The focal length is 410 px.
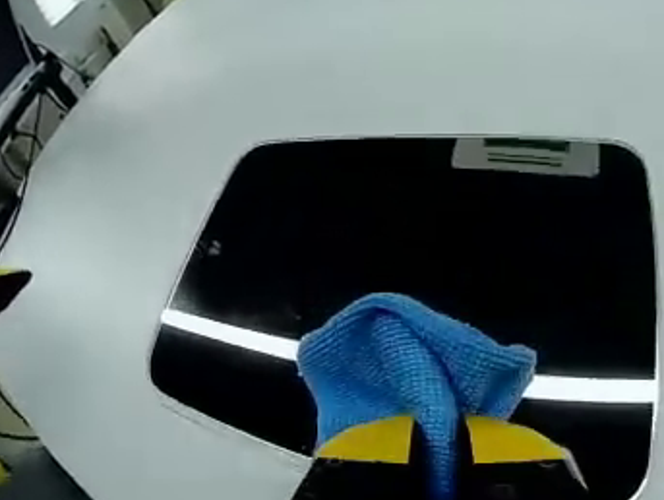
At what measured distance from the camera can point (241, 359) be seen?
176 millimetres

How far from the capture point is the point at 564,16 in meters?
0.22

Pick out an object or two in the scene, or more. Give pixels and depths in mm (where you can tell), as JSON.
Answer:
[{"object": "dark rectangular mirror", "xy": [434, 260]}, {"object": "blue cleaning cloth", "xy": [405, 357], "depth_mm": 105}]

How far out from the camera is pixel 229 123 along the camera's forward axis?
0.29 meters

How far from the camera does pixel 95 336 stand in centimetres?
23.6

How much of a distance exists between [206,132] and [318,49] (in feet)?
0.36

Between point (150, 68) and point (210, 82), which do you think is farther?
point (150, 68)

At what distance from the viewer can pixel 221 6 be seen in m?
0.52

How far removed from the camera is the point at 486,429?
0.09 meters

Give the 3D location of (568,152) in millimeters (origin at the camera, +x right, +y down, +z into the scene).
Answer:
(107, -45, 160)

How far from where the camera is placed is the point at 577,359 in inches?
4.63

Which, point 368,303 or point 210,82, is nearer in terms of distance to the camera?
point 368,303

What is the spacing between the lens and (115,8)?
3.78 metres

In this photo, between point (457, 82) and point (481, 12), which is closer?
point (457, 82)

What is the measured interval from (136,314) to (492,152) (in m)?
0.22

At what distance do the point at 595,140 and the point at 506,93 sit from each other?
0.06 metres

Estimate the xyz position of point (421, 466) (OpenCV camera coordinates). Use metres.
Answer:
(0.021, 0.056, 0.093)

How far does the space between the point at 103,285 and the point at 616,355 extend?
0.980 ft
